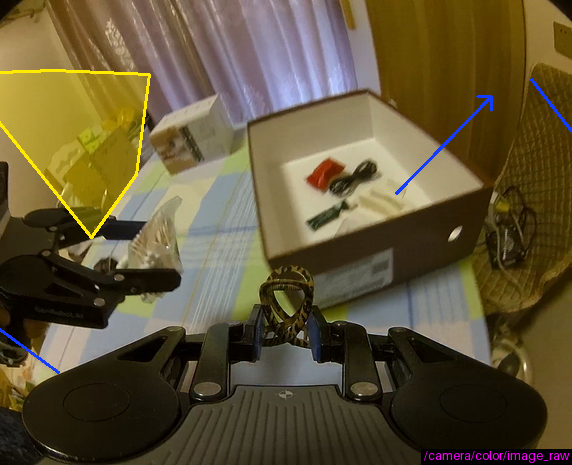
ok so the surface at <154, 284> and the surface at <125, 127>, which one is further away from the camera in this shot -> The surface at <125, 127>.
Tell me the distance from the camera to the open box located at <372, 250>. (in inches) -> 9.6 in.
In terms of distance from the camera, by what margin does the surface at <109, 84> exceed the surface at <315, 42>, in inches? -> 8.8 in.
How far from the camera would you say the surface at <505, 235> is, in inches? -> 22.4 in.
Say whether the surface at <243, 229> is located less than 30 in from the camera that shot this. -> Yes.
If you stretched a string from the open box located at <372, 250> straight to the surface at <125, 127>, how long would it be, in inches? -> 68.0 in.
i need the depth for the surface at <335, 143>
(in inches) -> 20.3 in.
